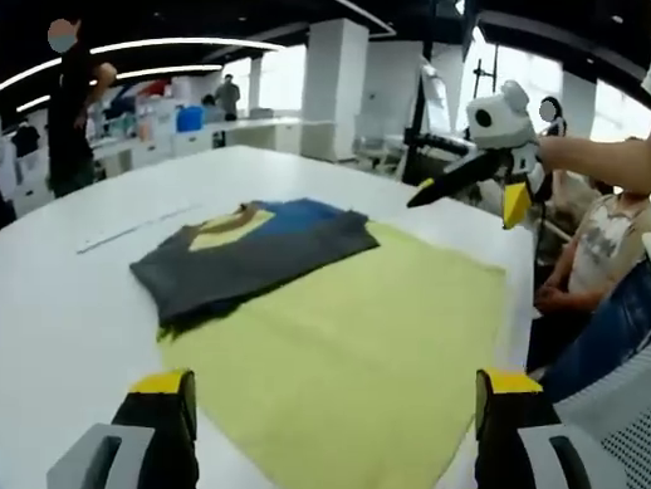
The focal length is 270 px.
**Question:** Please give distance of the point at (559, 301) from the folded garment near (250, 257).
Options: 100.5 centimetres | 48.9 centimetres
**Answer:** 100.5 centimetres

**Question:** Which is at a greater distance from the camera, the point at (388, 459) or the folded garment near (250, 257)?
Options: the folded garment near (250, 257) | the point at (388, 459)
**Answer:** the folded garment near (250, 257)

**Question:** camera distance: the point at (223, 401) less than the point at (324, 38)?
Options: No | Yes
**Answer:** Yes

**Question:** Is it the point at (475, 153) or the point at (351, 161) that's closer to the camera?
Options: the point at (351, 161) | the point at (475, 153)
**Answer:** the point at (475, 153)

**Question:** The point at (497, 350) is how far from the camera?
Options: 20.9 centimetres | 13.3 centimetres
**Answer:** 20.9 centimetres

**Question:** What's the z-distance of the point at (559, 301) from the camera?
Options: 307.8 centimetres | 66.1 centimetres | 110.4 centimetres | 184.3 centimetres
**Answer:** 66.1 centimetres

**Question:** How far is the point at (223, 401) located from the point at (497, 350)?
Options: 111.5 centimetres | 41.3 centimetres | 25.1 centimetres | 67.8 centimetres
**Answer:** 25.1 centimetres

